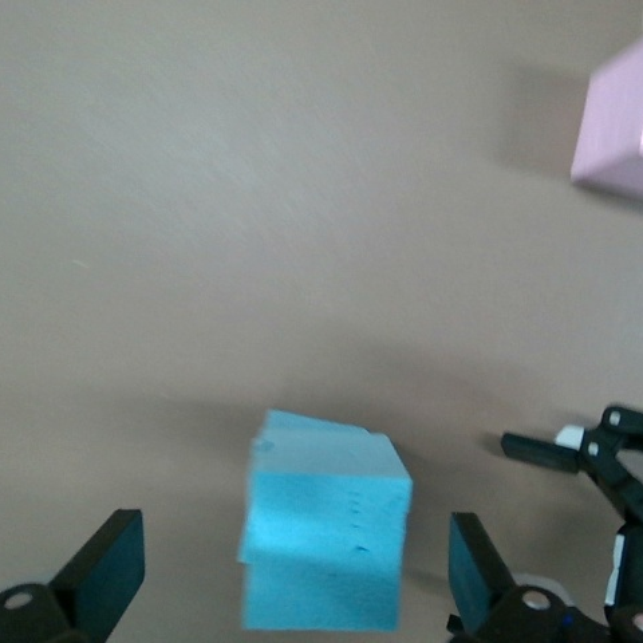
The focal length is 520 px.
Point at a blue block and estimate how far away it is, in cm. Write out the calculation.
Pixel: (322, 543)
Endpoints: (248, 518), (403, 534)
Apparent size = sqrt((403 - 248)^2 + (534 - 518)^2) = 156 px
Physical size: about 5.3 cm
Distance from the camera = focal length * physical size / apparent size = 520 * 5.3 / 156 = 17.7 cm
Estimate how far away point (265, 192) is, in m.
0.294
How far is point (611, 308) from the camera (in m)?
0.313
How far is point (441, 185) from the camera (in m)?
0.300
